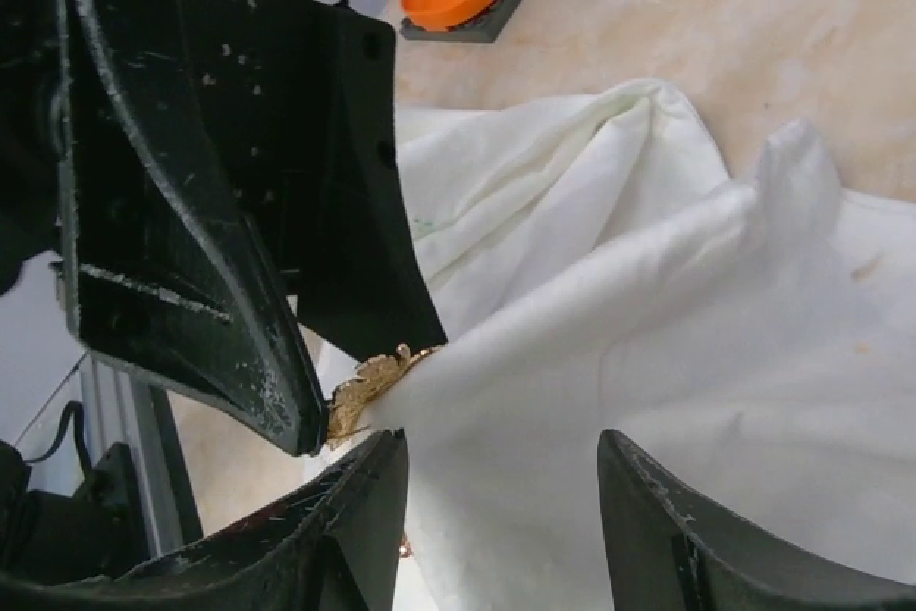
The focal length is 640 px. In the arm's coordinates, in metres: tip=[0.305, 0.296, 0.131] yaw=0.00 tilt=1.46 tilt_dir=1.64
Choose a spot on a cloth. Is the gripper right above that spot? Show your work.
Cloth: at (859, 353)
Where the gripper would land: (682, 558)
Offset right in the picture ≈ 0.077 m
Offset up in the picture ≈ 0.060 m
Picture right, in the arm's axes = (cos(yaw), sin(yaw)) = (cos(0.00), sin(0.00)) = (1.000, 0.000)
Picture up, in the arm's axes = (-sin(yaw), cos(yaw)) = (0.000, 1.000)
Move = offset right · picture right + offset up · picture up = 0.077 · (1.000, 0.000) + 0.060 · (0.000, 1.000) = (0.077, 0.060) m
New position = tip + move = (0.305, 0.296) + (0.077, 0.060) = (0.382, 0.356) m
Length of the move = √(0.077² + 0.060²) = 0.098 m
Lined up (within 0.02 m)? 0.098 ≥ 0.02, so no
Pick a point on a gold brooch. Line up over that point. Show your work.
Gold brooch: at (379, 373)
Where the gripper would land: (682, 558)
Offset right in the picture ≈ -0.023 m
Offset up in the picture ≈ 0.018 m
Picture right, in the arm's axes = (cos(yaw), sin(yaw)) = (cos(0.00), sin(0.00)) = (1.000, 0.000)
Picture up, in the arm's axes = (-sin(yaw), cos(yaw)) = (0.000, 1.000)
Move = offset right · picture right + offset up · picture up = -0.023 · (1.000, 0.000) + 0.018 · (0.000, 1.000) = (-0.023, 0.018) m
New position = tip + move = (0.305, 0.296) + (-0.023, 0.018) = (0.282, 0.314) m
Length of the move = √((-0.023)² + 0.018²) = 0.029 m
Already lined up (within 0.02 m)? 0.029 ≥ 0.02, so no
